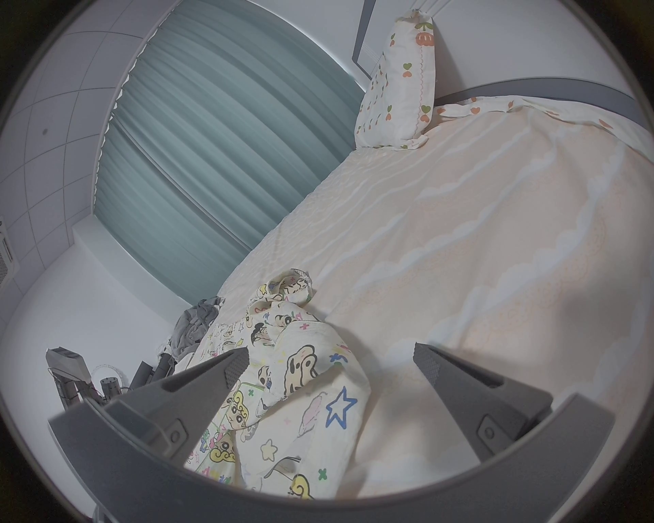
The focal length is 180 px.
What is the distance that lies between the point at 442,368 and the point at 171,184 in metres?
2.14

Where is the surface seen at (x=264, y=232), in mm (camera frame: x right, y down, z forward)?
(-593, -280, 1615)

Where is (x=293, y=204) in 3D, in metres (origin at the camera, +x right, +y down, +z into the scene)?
(-0.290, -0.496, 1.464)

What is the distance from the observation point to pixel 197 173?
1.26m

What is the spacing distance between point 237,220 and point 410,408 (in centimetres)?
177.9

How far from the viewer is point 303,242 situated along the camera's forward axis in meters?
0.43

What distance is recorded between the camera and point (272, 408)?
5.25 inches

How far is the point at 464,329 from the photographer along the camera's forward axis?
0.08 m

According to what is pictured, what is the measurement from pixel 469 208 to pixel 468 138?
19.4cm

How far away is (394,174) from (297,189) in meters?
1.23

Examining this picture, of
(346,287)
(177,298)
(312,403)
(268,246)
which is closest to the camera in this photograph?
(312,403)

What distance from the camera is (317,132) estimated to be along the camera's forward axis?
117.2 centimetres

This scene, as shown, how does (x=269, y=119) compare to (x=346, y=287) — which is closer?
(x=346, y=287)

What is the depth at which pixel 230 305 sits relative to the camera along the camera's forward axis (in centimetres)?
62.3

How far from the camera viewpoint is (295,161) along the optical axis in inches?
49.85

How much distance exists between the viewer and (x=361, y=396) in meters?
0.09

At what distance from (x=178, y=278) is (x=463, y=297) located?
281.9cm

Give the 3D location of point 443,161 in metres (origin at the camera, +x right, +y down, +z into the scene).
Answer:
(0.176, -0.152, 0.213)

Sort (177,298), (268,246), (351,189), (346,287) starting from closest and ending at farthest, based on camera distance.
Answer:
1. (346,287)
2. (351,189)
3. (268,246)
4. (177,298)

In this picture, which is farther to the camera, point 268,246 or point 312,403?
point 268,246

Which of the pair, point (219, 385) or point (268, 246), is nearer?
point (219, 385)

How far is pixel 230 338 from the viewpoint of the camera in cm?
35.4

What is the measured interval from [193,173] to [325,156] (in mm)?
1196
